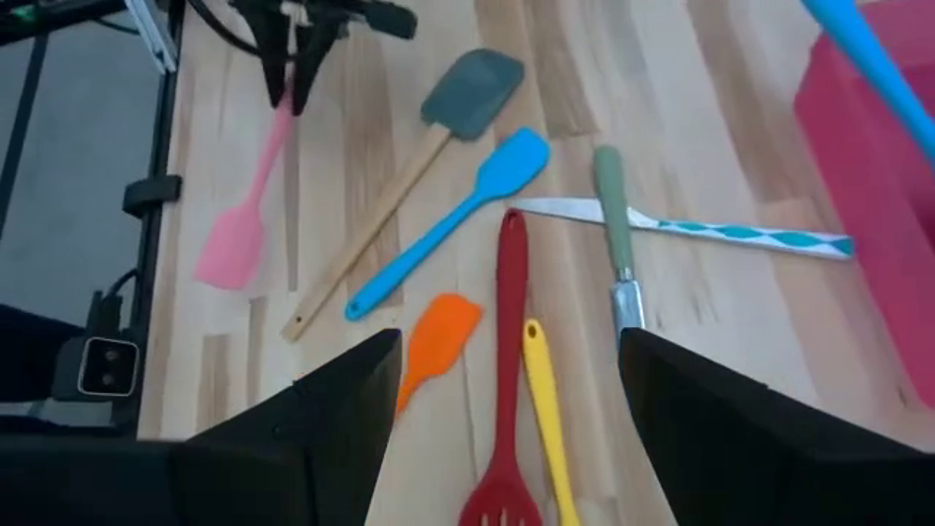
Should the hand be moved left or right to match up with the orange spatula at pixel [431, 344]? Pretty sure it's left.
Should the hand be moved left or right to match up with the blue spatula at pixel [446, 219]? Pretty sure it's left.
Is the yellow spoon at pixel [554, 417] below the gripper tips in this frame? Yes.
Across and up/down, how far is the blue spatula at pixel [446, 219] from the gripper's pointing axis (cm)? The in-plane displacement from the gripper axis to the blue spatula at pixel [446, 219] amounts to 2.8 cm left and 4.2 cm down.
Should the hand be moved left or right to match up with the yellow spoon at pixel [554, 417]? Pretty sure it's right.
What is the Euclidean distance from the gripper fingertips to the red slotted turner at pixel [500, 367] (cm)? It's 22.0 cm.
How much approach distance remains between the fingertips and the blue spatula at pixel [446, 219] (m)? The blue spatula at pixel [446, 219] is 0.265 m ahead.
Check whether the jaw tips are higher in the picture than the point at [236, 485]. Yes.
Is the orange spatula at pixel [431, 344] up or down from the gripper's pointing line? In the tool frame, the vertical direction toward the orange spatula at pixel [431, 344] is down.
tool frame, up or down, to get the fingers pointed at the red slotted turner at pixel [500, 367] In the end effector's frame, pointing straight at the red slotted turner at pixel [500, 367] requires the gripper to move down.
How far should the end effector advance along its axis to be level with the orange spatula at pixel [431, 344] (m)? Around 0.209 m forward.
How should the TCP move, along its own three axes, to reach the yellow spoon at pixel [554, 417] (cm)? In the end effector's own frame, reaching the yellow spoon at pixel [554, 417] takes a move of 4.6 cm right, 14.7 cm down and 16.0 cm forward.
